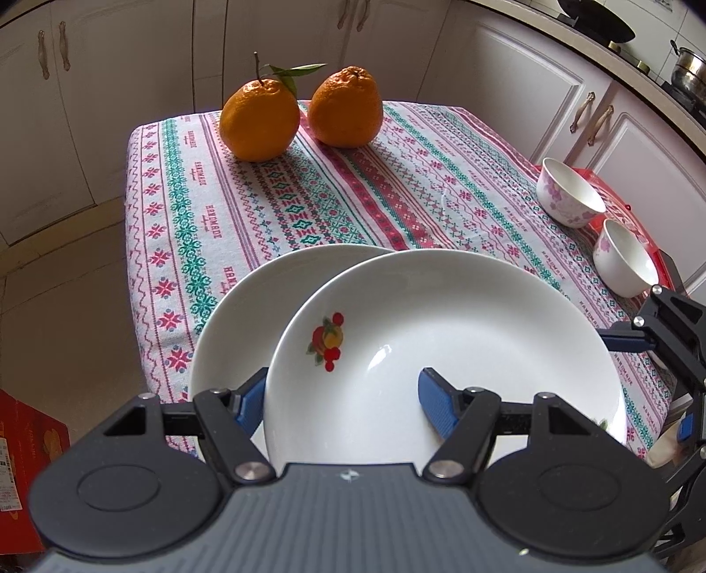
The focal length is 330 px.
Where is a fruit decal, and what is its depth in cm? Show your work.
Pixel: (332, 339)
Edge pixels: (319, 364), (337, 312)
Apparent size = sqrt((337 - 319)^2 + (364 - 312)^2) = 55 px
True size: about 2.7 cm
Distance = focal length * true size / apparent size = 330 * 2.7 / 55 = 16.2 cm
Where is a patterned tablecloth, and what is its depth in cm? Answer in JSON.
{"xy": [309, 199], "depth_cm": 28.1}
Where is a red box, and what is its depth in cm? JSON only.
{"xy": [618, 207], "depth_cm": 52.8}
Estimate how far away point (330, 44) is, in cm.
79.1
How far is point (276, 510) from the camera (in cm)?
4.9
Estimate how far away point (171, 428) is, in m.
0.09
